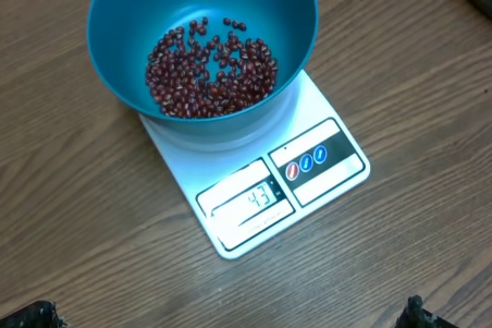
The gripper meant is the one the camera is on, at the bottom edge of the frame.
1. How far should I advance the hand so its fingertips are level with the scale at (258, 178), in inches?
8.3 in from the fingertips.
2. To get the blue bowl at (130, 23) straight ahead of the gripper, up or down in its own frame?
It's up.
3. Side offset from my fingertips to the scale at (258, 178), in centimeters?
Maybe 2.3 cm right.
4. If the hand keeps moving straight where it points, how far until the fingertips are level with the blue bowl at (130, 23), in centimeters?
25.6 cm more.
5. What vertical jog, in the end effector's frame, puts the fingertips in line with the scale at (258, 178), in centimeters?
It's 4.8 cm down in the gripper's frame.
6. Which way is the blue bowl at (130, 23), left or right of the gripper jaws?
The answer is left.
